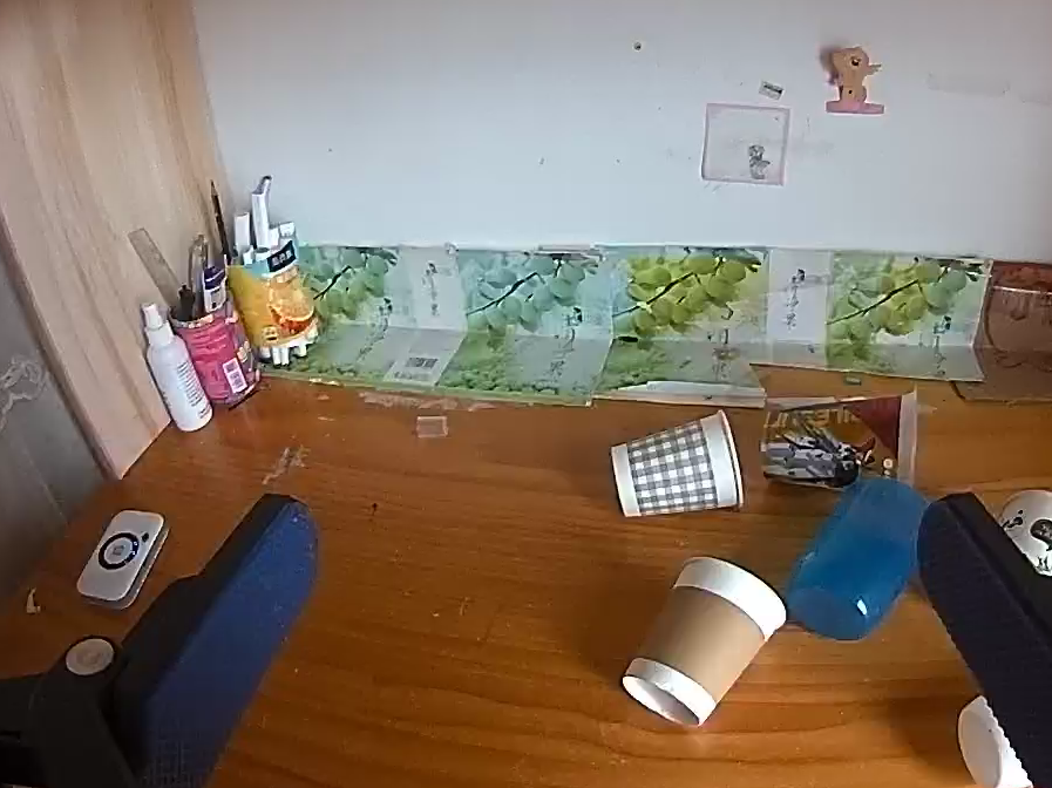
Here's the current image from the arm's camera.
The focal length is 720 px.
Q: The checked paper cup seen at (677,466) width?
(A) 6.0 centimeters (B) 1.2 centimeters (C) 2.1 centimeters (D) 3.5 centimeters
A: (A) 6.0 centimeters
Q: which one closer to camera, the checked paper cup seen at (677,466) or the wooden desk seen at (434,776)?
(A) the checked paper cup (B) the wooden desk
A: (B) the wooden desk
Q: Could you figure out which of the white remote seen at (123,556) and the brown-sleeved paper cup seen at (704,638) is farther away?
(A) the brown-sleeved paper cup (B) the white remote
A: (B) the white remote
